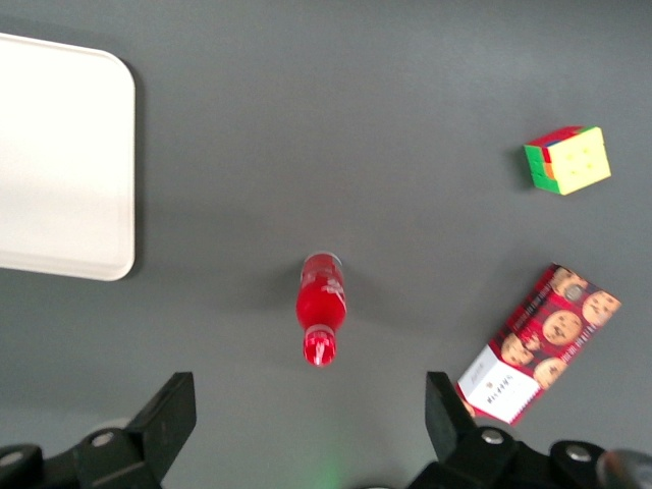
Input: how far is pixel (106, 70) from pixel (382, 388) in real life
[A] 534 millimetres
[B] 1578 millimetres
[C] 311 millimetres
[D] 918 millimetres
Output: [A] 534 millimetres
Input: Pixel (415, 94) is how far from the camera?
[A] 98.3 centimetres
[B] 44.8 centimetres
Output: [B] 44.8 centimetres
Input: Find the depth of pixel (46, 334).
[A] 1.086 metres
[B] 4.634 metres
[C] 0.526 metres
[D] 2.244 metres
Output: [C] 0.526 metres
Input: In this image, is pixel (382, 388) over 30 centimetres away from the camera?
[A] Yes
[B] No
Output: [A] Yes
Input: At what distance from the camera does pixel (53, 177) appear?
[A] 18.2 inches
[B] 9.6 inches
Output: [A] 18.2 inches
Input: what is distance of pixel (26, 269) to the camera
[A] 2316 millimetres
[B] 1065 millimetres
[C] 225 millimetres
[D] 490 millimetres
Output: [D] 490 millimetres
